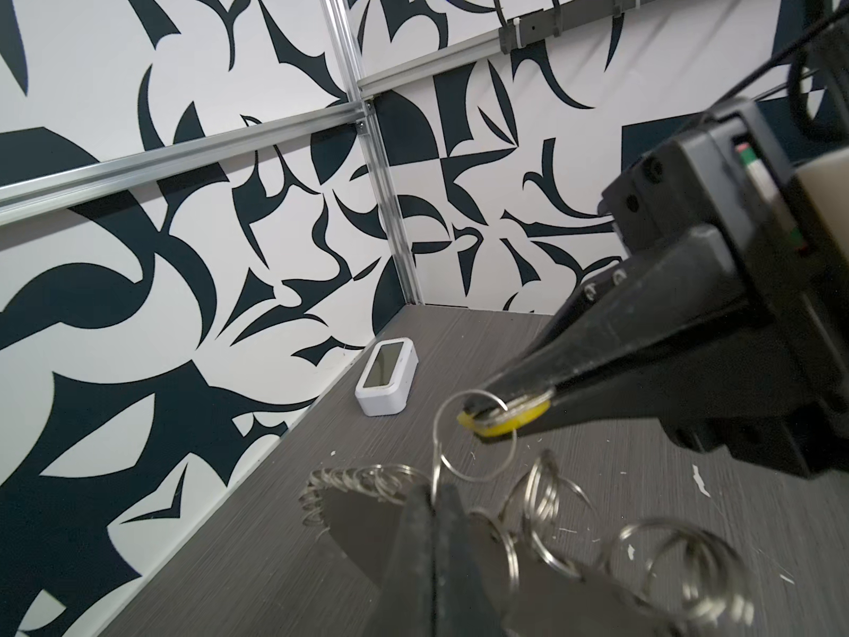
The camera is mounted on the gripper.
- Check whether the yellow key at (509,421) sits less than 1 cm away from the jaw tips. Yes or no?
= no
